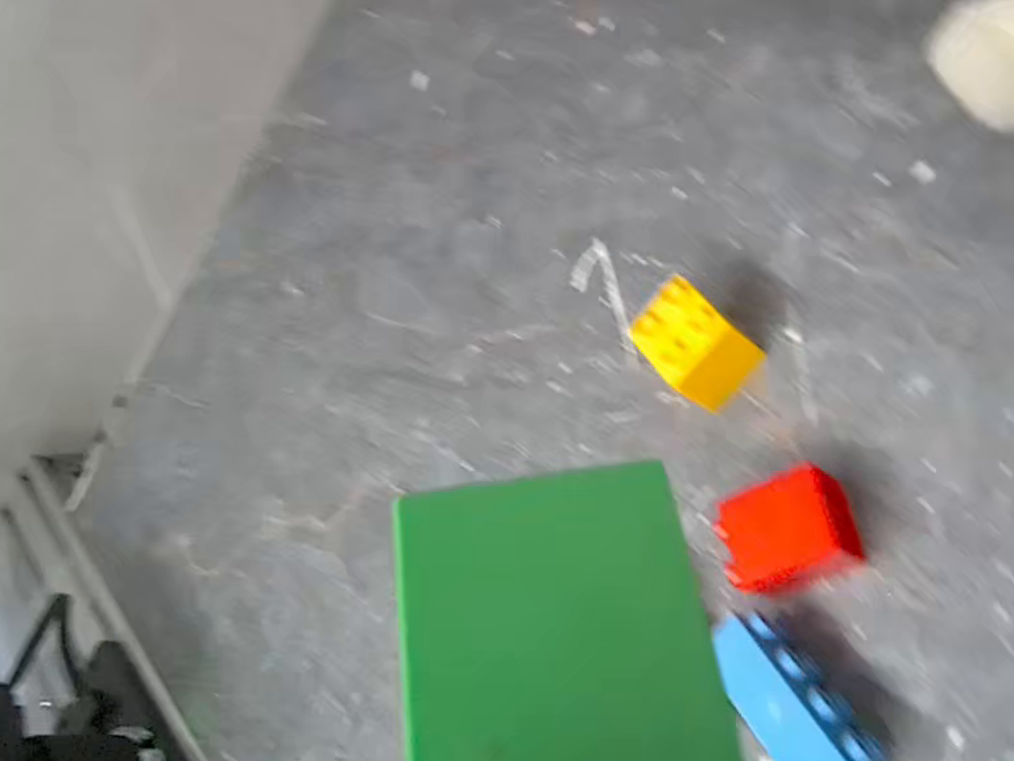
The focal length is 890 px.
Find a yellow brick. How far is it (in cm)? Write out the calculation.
Position in the image: (688, 340)
Opposite edges: (649, 305), (738, 387)
Apparent size = √((738 − 649)² + (387 − 305)²) = 121 px
Actual size ≈ 4.8 cm
Distance from the camera = focal length × actual size / apparent size = 890 × 4.8 / 121 = 35.3 cm
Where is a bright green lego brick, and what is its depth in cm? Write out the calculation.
Position in the image: (575, 759)
Opposite edges: (406, 751), (728, 705)
Apparent size = √((728 − 406)² + (751 − 705)²) = 325 px
Actual size ≈ 3.1 cm
Distance from the camera = focal length × actual size / apparent size = 890 × 3.1 / 325 = 8.5 cm
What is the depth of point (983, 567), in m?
0.299
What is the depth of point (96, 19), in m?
0.639
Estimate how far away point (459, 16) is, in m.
0.559
